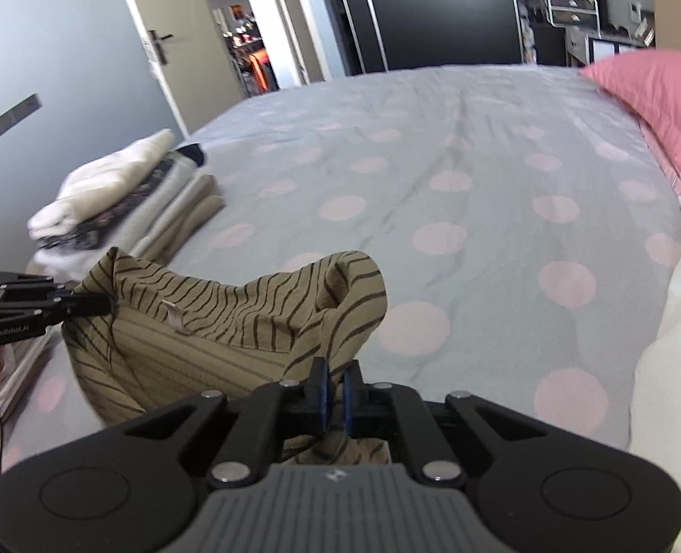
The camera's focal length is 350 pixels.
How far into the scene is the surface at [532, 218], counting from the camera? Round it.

44 centimeters.

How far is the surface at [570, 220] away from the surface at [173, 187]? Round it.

66 centimeters.

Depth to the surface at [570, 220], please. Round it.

41 centimeters.

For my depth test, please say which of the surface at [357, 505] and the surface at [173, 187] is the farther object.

The surface at [173, 187].

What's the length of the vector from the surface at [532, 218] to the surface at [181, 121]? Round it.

208 centimeters.

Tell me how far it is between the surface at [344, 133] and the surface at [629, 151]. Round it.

64 centimeters.

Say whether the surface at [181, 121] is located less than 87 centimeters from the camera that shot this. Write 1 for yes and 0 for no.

0

